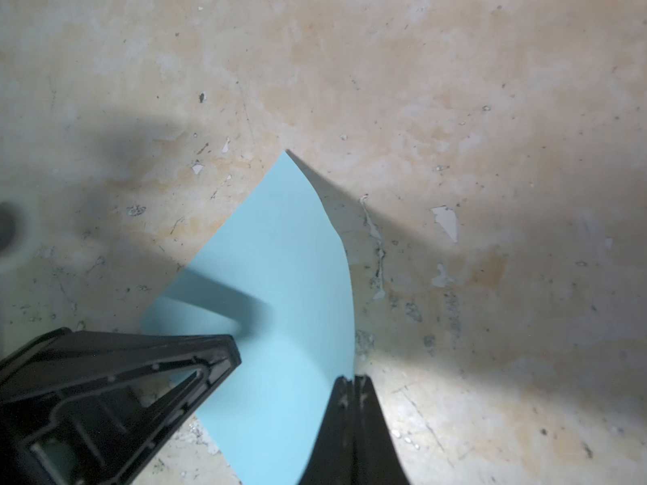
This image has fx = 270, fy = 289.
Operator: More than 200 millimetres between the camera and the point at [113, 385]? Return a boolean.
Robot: false
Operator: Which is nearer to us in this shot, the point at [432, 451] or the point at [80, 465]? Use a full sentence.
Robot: Checking the point at [432, 451] against the point at [80, 465], the one with less depth is the point at [80, 465].
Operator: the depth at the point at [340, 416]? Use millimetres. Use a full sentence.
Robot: The point at [340, 416] is at a depth of 76 millimetres.
